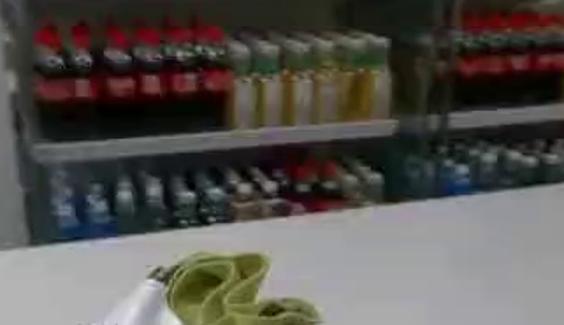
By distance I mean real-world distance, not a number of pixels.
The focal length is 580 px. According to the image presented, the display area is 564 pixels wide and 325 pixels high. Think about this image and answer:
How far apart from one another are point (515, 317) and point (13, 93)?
0.983m

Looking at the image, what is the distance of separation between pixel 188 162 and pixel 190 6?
1.432ft

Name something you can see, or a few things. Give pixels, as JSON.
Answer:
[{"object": "T-shirt", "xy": [236, 310]}]

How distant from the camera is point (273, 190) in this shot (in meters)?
1.460

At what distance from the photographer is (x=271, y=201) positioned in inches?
57.32

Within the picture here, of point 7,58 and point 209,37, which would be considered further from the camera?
point 209,37

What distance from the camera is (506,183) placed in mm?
1739

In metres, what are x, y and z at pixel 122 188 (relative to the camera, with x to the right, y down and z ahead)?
(-0.391, 0.064, 1.376)

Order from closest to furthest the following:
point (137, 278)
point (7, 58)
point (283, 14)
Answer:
point (137, 278) < point (7, 58) < point (283, 14)

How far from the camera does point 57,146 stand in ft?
4.070

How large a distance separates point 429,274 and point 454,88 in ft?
3.744

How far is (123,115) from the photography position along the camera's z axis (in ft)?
4.381

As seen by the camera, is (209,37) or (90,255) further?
(209,37)

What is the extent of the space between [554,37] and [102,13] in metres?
1.211

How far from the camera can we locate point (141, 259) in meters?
0.565

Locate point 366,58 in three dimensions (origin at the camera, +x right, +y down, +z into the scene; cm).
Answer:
(19.9, -25.1, 149.9)

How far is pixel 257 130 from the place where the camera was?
1.407 meters

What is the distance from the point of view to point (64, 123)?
129.5 centimetres
